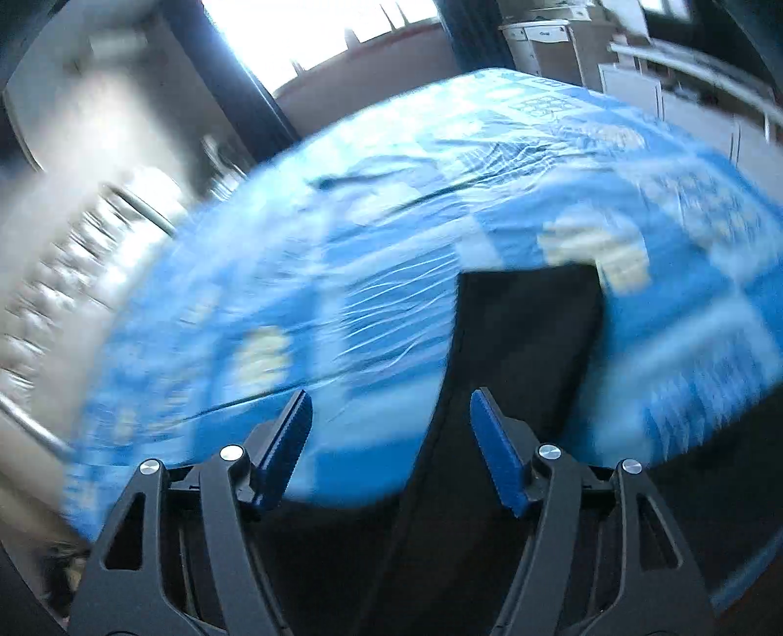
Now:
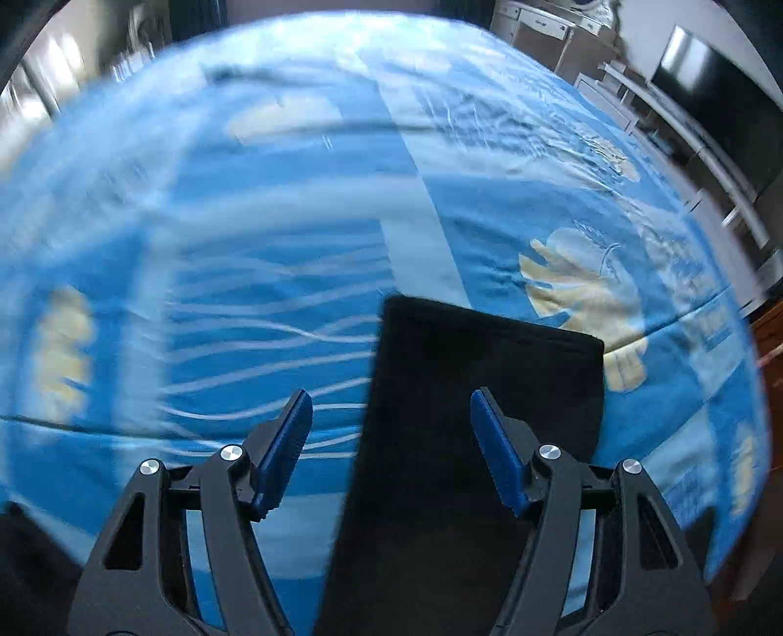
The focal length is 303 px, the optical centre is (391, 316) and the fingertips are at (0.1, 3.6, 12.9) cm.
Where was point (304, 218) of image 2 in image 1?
[409, 254]
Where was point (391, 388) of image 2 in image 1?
[466, 314]
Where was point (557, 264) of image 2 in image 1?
[564, 233]
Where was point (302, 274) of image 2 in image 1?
[415, 280]
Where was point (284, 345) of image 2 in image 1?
[409, 313]
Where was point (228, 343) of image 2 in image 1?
[379, 321]
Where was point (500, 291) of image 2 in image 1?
[526, 258]
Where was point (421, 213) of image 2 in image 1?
[474, 233]
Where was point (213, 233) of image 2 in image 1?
[362, 274]
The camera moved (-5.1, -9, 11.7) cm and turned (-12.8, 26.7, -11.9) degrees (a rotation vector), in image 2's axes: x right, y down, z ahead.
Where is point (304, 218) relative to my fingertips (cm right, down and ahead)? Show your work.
In image 1: (409, 254)
Lens distortion: too large to triangulate
Depth by eye ≈ 18.1 cm
Right of the camera ≈ -5.6 cm
Down from the camera ≈ -6.2 cm
Offset = (right, down, depth) - fingertips = (-5.6, -6.2, 18.1) - (0.1, 3.6, 12.9) = (-5.7, -9.8, 5.2) cm
Would the fingertips close on that exact spot? no
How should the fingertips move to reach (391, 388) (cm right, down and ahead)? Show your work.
In image 1: (466, 314)
Lens distortion: small
Without the rotation = (466, 314) rotated by (12.8, -26.7, 11.9) degrees = (329, 245)
Shift in y = 245 - 388 = -143 px
Pixels from centre = 245 - 316 = -71 px
Depth = (focal length · move down - pixels from centre · move ahead) / shift = (303 · (-9) - (-71) · 11.7) / (-143) = (-2727 - (-830.7)) / (-143) = -1896.3 / (-143) = 13.3 cm
Right of the camera = (x - centre x) · depth / focal length = (391 - 391) · 13.3 / 303 = 0.0 cm
Down from the camera = (y - centre y) · depth / focal length = (388 - 316) · 13.3 / 303 = 3.2 cm
Offset = (right, down, depth) - fingertips = (0.0, 3.2, 13.3) - (0.1, 3.6, 12.9) = (-0.1, -0.4, 0.4) cm
Would the fingertips close on that exact spot? yes
